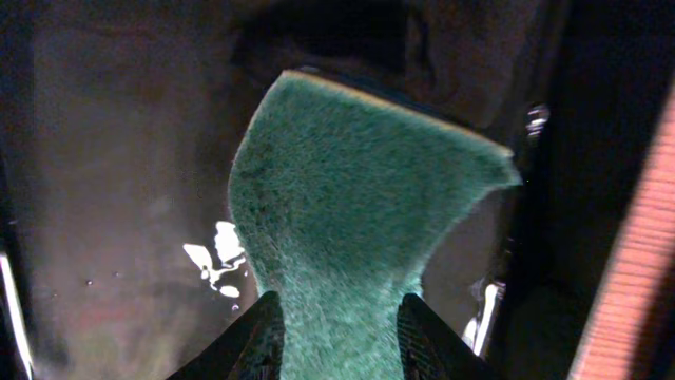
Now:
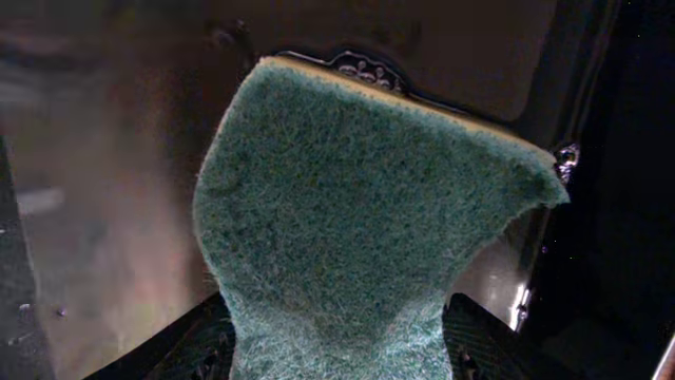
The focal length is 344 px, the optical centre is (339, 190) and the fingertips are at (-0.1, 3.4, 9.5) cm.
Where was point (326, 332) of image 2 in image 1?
[331, 299]
